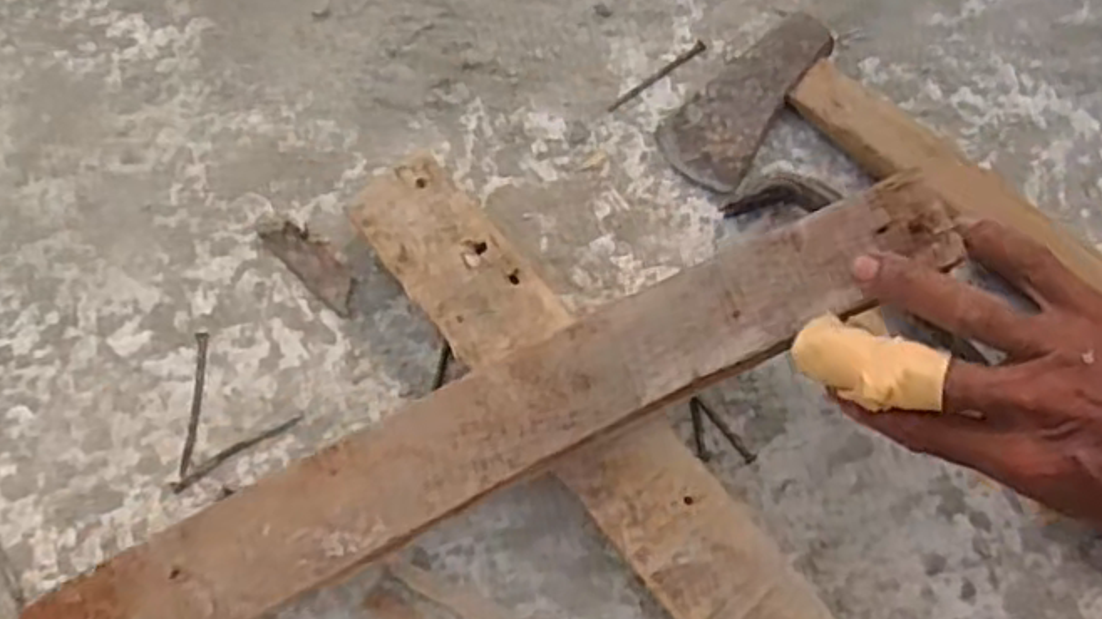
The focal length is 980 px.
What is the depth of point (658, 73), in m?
0.585
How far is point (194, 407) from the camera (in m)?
0.514
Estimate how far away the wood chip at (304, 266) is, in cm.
54.1
